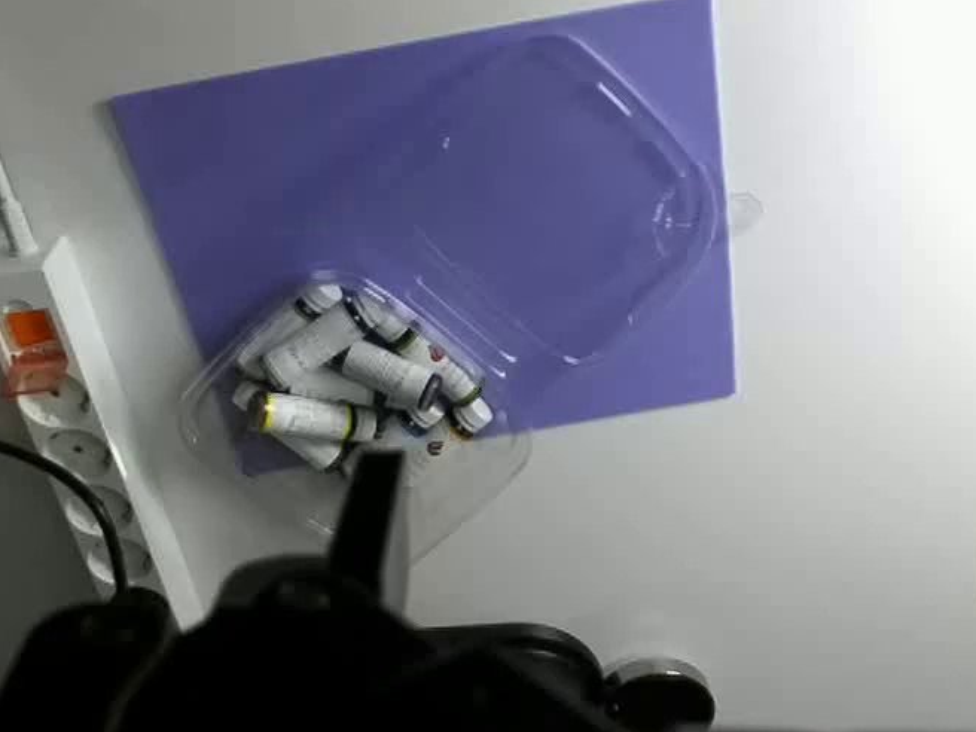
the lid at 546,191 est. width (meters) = 0.182
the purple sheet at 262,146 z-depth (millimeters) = 609
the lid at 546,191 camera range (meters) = 0.634
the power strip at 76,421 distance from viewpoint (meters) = 0.654
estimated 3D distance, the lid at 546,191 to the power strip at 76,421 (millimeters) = 312
